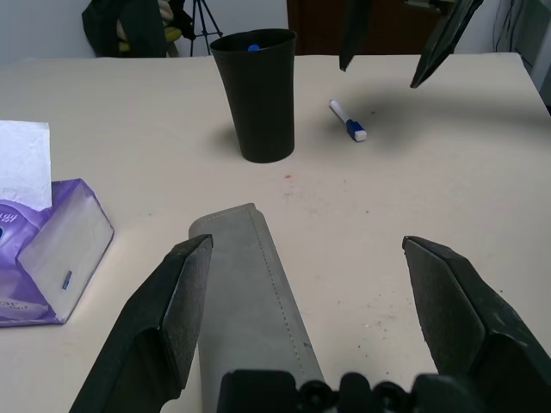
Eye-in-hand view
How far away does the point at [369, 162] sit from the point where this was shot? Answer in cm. ~33.5 centimeters
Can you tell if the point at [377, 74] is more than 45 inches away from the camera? No
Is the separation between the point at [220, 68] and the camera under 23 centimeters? No
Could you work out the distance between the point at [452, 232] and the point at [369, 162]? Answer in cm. ~11.4 centimeters
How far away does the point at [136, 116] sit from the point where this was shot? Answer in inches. ~19.8 inches
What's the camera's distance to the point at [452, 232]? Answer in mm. ~248 millimeters
